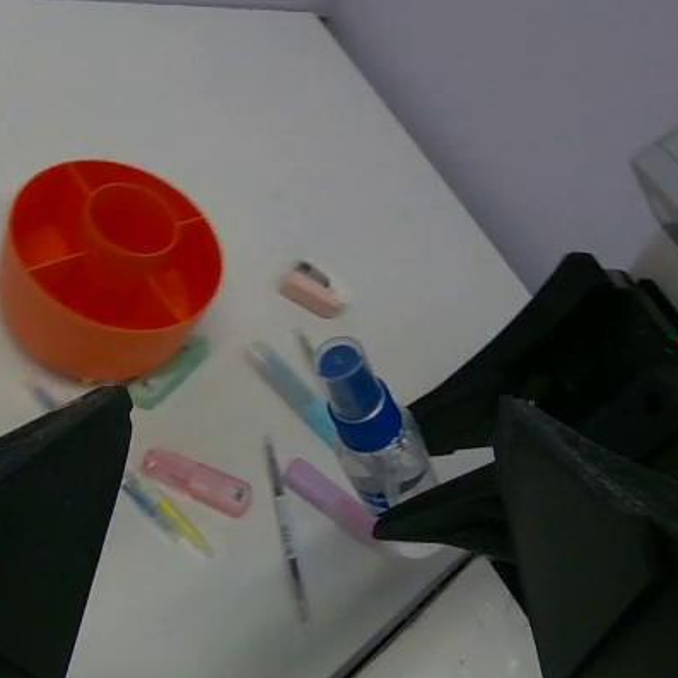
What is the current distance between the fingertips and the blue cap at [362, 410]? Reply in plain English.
The blue cap at [362, 410] is 7.4 centimeters away.
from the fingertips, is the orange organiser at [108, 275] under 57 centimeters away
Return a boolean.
True
